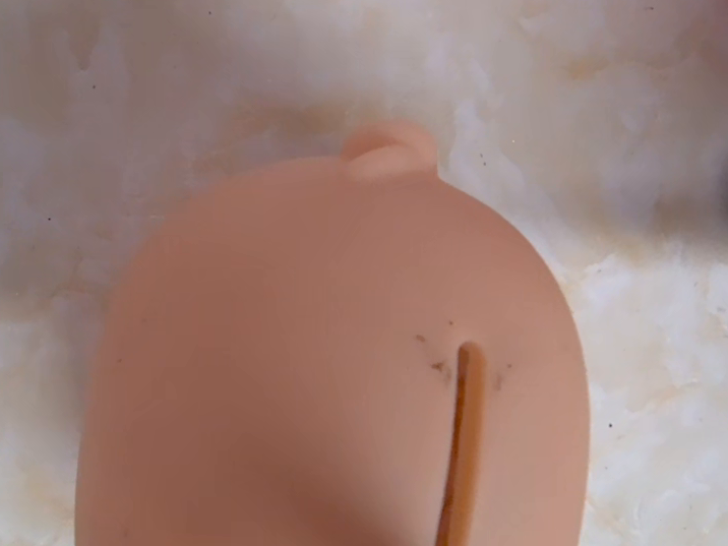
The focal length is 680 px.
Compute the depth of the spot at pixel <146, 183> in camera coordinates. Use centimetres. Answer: Roughly 18.1 centimetres.
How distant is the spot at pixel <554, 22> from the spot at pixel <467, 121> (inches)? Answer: Roughly 1.8 inches.
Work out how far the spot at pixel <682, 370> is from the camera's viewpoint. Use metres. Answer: Roughly 0.258 metres.
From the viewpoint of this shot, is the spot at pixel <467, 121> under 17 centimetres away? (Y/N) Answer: N.
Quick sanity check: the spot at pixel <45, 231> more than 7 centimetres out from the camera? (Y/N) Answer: Y.
